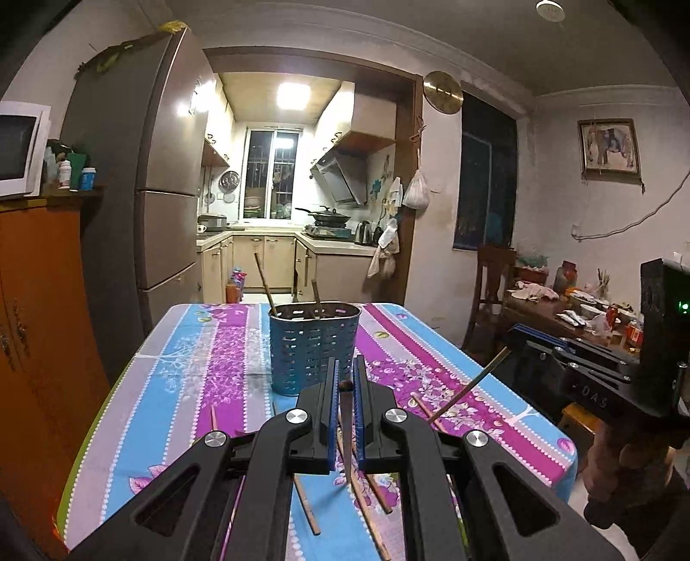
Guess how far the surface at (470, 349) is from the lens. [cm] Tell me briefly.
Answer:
203 cm.
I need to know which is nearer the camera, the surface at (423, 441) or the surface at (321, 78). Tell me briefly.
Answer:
That's the surface at (423, 441).
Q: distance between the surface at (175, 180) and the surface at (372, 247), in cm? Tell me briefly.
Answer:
My estimate is 153 cm.
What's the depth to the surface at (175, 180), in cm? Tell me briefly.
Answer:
87 cm from the camera.
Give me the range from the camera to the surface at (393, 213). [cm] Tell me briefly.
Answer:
Its depth is about 174 cm.
